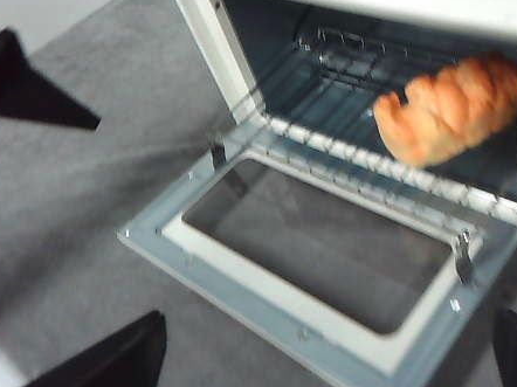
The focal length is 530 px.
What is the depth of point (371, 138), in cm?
46.5
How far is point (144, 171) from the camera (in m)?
0.572
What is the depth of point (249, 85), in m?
0.494
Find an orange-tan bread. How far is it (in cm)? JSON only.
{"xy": [474, 98], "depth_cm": 35.2}
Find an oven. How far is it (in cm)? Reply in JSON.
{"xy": [357, 256], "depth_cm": 44.3}
